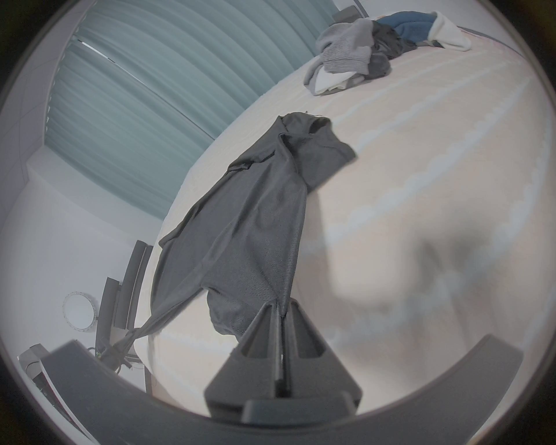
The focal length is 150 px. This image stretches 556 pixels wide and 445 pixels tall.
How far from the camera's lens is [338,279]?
10.1cm

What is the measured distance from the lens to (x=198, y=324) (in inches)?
6.92

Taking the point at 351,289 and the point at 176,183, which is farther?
the point at 176,183

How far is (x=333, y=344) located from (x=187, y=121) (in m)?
1.72

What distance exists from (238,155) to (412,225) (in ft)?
1.31

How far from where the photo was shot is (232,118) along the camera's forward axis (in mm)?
1194

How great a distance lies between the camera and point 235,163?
0.947 ft

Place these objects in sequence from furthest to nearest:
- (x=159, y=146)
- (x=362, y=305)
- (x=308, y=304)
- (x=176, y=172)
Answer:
(x=176, y=172) > (x=159, y=146) > (x=308, y=304) > (x=362, y=305)

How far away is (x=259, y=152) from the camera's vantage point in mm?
250

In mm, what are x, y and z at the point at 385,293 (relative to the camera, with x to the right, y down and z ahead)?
(68, 45, 77)

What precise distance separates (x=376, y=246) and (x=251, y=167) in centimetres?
24.0

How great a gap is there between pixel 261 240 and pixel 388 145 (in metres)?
0.16

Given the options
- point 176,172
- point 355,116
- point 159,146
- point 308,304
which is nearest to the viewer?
point 308,304

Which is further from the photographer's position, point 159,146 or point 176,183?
point 176,183

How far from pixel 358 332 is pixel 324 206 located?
10.6 centimetres

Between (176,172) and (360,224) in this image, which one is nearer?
(360,224)

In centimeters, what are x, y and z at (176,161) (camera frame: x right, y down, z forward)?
(-113.2, -68.5, 140.7)

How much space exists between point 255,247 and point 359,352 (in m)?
0.12

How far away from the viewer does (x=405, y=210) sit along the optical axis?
8.8 cm

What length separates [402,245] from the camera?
0.08 meters

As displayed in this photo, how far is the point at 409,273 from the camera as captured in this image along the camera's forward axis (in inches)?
2.83

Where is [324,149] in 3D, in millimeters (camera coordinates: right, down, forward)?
(53, -83, 156)

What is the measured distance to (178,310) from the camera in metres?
0.22
